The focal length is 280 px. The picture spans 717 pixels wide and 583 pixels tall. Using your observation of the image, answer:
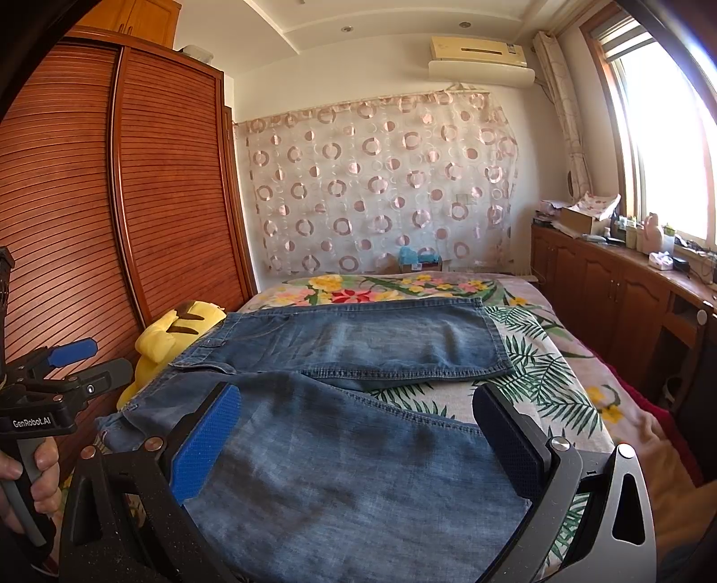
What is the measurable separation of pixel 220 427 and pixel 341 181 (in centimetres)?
218.2

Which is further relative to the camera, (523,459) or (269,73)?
(269,73)

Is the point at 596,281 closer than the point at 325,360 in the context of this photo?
No

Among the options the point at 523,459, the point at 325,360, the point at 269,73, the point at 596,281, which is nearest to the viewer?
the point at 523,459

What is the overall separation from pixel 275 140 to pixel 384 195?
102.6 cm

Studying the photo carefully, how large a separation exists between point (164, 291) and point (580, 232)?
2.167 meters

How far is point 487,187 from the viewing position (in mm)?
1820

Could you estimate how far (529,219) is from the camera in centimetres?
185.3

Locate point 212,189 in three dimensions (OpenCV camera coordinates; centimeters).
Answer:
(-70.6, -58.5, 116.0)

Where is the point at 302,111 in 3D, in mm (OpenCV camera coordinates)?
(-434, -1588, 1839)

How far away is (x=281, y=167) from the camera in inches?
79.97

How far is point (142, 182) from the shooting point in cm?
73.2

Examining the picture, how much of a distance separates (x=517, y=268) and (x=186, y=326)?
2.231 m

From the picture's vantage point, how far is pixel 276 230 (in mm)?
2239

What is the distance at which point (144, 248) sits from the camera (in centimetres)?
79.0

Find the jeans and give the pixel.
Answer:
(358,448)

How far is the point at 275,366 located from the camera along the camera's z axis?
1.009 ft

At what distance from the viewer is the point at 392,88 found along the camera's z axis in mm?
1678
